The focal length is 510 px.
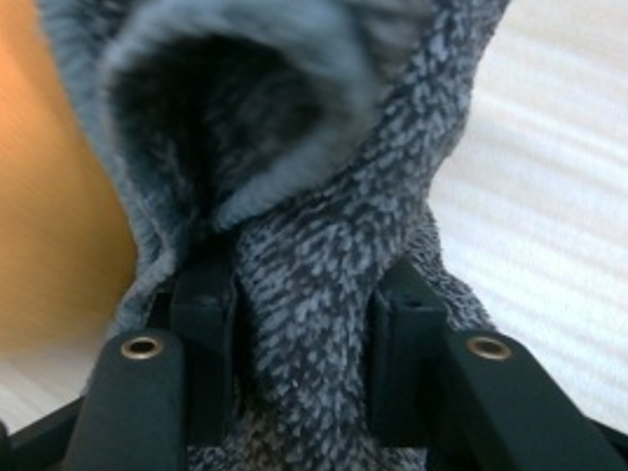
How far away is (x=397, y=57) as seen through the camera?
7.2 cm

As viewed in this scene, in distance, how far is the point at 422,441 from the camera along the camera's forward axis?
3.10 inches

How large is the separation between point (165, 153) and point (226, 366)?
0.110ft

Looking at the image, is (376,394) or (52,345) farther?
(52,345)

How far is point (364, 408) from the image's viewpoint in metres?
0.078

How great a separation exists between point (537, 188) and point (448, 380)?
117mm

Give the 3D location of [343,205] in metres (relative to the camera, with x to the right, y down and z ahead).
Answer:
(0.004, -0.004, 0.076)

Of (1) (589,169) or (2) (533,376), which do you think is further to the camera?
(1) (589,169)

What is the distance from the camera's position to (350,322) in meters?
0.076

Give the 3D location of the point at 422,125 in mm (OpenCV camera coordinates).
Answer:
(15, -16, 76)

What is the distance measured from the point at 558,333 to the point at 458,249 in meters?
0.034

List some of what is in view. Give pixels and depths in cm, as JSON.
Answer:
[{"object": "grey fabric", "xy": [310, 104], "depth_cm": 7.4}]

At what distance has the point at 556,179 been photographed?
0.171 m

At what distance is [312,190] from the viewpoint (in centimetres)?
7.7

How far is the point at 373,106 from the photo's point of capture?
0.073 m

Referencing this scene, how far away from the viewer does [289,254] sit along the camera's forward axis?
0.250 feet

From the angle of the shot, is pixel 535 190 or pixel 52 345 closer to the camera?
pixel 52 345
